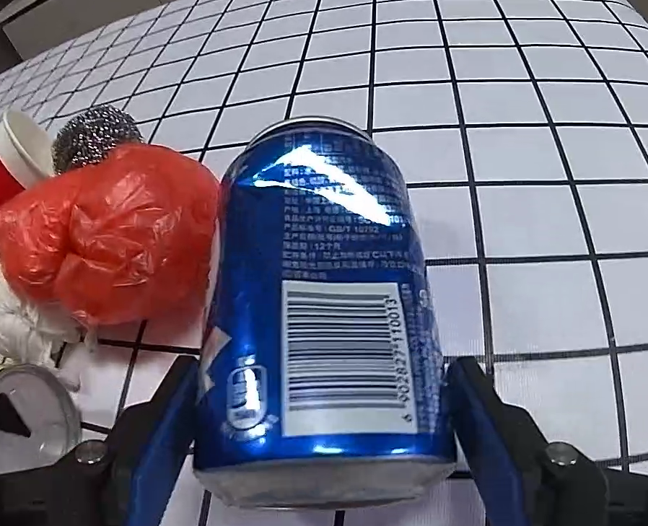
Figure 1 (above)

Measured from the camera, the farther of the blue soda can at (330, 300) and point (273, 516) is point (273, 516).
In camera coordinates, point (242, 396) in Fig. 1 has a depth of 89 mm.
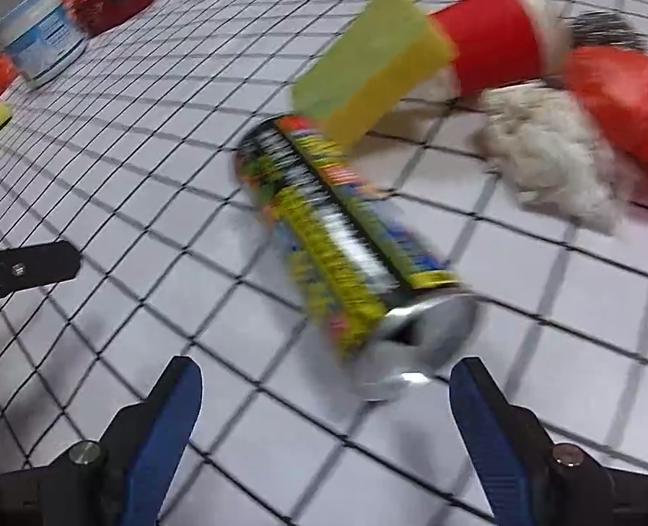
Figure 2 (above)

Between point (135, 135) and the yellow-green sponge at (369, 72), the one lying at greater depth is point (135, 135).
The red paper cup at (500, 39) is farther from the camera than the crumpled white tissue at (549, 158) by 31 mm.
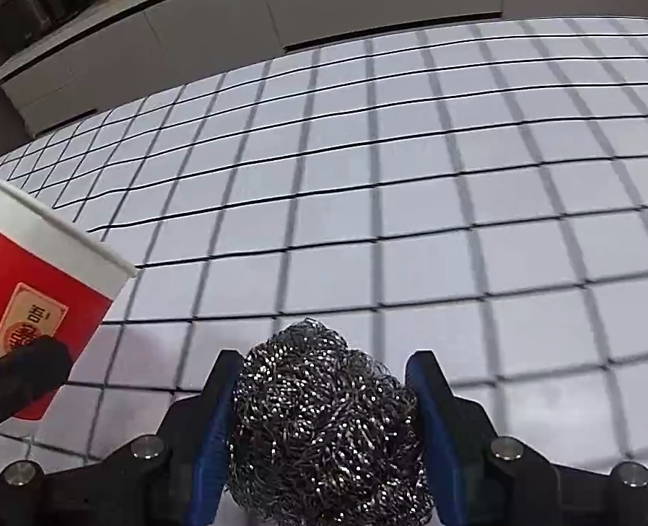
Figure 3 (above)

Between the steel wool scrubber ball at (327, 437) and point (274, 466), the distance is 14 mm.
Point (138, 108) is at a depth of 393 mm.
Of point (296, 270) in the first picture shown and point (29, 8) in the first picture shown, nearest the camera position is point (296, 270) in the first picture shown.
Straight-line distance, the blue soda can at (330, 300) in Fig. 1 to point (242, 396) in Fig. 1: 29 mm.
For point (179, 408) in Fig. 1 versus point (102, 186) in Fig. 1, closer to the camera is point (179, 408) in Fig. 1.
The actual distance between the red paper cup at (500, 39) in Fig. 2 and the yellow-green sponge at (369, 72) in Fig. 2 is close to 75 mm.
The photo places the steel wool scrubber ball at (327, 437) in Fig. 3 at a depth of 87 mm.
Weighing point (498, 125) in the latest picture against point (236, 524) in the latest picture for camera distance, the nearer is point (236, 524) in the latest picture.
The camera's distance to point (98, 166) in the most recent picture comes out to 340 mm.
